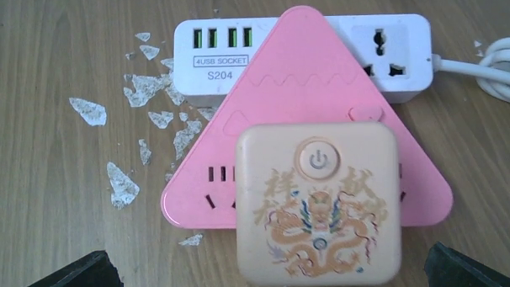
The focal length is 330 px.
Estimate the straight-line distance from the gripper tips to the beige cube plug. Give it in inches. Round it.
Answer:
Right now, the beige cube plug is 1 inch from the gripper tips.
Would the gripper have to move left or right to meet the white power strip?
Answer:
For alignment with the white power strip, the direction of travel is right.
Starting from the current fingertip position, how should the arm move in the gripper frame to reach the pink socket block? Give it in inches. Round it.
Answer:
To bring the fingertips to the pink socket block, the gripper must move 1 inch right, 1 inch up and 4 inches forward.
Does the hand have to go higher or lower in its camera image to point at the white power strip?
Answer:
To be aimed dead at the white power strip, I should move in my camera view up.
